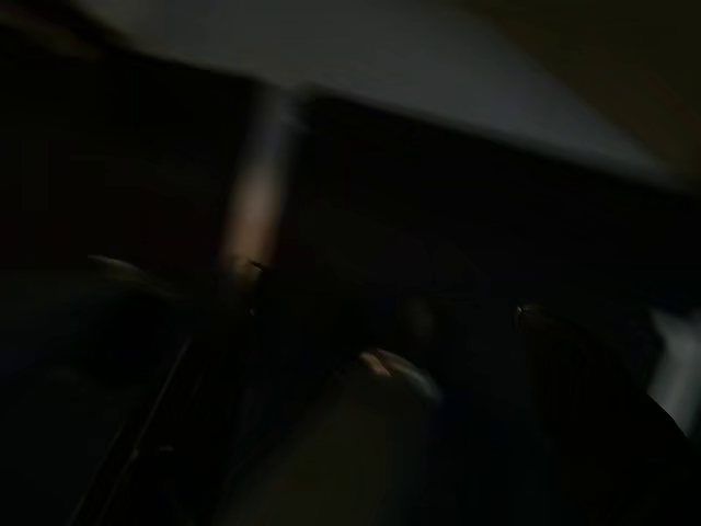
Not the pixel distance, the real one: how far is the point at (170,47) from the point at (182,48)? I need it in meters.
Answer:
About 0.024 m.
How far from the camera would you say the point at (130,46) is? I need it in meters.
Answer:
It's about 0.831 m away.
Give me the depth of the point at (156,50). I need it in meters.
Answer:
Roughly 0.823 m from the viewpoint.
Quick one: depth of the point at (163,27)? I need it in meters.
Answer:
Somewhere near 0.825 m.
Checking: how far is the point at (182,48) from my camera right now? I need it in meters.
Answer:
About 0.816 m.
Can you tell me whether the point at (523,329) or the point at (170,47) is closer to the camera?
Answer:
The point at (523,329) is closer.
